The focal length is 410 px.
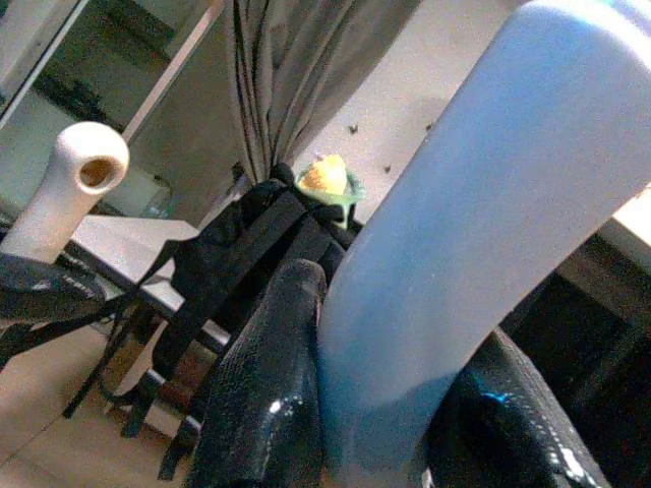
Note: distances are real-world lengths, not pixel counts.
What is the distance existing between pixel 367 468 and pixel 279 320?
0.088 ft

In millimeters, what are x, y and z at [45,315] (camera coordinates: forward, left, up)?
(177, 121, -32)

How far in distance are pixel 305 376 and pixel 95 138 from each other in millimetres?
159

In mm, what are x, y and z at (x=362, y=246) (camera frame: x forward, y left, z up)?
(60, -5, -1)

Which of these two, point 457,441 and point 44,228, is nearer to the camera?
point 457,441

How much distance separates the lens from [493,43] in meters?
0.060

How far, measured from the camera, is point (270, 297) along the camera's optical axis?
0.076m

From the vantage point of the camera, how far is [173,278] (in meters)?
0.681

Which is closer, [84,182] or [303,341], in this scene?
[303,341]

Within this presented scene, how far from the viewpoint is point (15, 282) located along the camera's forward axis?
16.2 centimetres

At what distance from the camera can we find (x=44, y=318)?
17.8 cm

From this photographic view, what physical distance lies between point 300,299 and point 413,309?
0.021 m

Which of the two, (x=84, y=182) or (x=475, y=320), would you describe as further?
(x=84, y=182)

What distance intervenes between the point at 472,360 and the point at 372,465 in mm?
23

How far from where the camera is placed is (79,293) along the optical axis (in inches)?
7.18

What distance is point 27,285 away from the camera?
16.4cm

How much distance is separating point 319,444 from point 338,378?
0.011 metres

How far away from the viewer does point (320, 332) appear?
67mm

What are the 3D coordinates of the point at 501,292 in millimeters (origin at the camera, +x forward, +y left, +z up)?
(56, -24, -7)

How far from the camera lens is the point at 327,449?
6.3 centimetres

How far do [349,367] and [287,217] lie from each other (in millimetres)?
511
